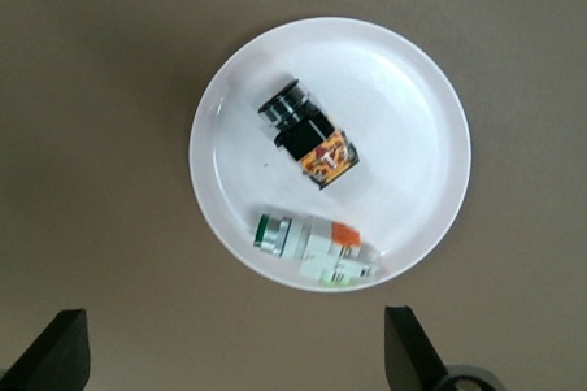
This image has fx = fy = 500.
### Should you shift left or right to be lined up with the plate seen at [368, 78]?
right

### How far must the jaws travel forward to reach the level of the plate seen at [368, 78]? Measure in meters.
0.178 m

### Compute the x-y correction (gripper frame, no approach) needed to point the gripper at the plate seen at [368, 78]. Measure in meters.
right: 0.078 m / up: 0.076 m

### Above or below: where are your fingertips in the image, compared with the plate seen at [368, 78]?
below

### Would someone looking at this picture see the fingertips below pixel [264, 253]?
yes

